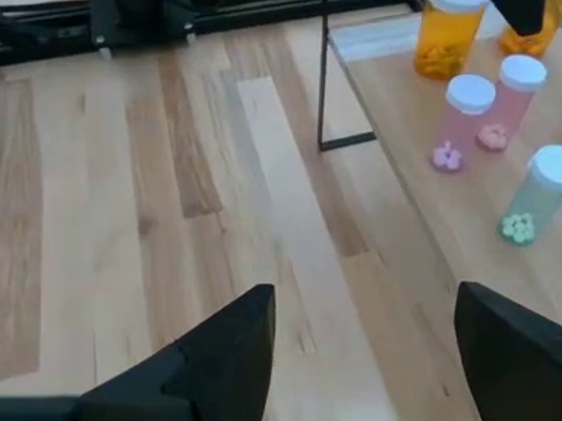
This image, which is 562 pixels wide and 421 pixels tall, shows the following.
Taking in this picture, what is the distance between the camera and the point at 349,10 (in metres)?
0.67

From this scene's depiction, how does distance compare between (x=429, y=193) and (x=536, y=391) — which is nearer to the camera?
(x=536, y=391)

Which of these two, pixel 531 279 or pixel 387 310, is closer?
pixel 531 279

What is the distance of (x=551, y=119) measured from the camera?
330 millimetres

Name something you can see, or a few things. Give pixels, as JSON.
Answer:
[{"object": "thin black shelf leg", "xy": [322, 86]}]

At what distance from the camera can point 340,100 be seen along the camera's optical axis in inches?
22.11

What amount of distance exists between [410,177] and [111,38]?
1.491ft

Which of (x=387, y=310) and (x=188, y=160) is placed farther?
(x=188, y=160)

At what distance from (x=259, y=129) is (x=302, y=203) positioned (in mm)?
114

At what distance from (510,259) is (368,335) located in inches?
6.35

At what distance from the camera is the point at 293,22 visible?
2.151ft

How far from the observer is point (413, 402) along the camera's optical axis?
14.18 inches

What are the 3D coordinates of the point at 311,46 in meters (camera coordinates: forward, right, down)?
(0.624, 0.041, -0.215)

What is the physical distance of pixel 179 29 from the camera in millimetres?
609

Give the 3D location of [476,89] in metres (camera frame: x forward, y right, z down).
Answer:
(0.261, 0.111, -0.068)

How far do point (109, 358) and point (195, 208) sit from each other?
0.522 ft

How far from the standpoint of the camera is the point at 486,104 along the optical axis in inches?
10.09

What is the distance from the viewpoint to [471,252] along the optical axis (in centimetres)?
27.0
